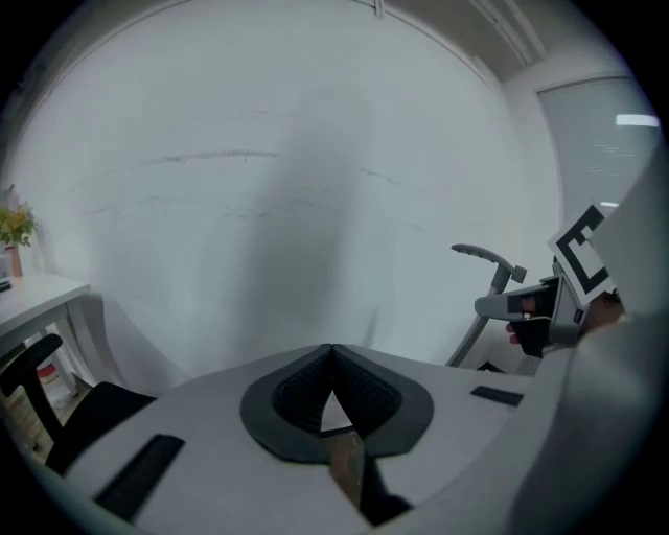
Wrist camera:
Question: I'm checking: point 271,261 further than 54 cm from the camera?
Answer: no

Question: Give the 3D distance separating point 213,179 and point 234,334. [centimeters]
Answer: 35.9 cm

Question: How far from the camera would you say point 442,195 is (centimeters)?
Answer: 40.5 cm

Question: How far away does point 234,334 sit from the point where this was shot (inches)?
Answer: 13.2 in

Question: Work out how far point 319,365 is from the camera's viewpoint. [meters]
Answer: 0.087 m

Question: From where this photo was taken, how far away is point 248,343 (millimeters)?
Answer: 347 mm

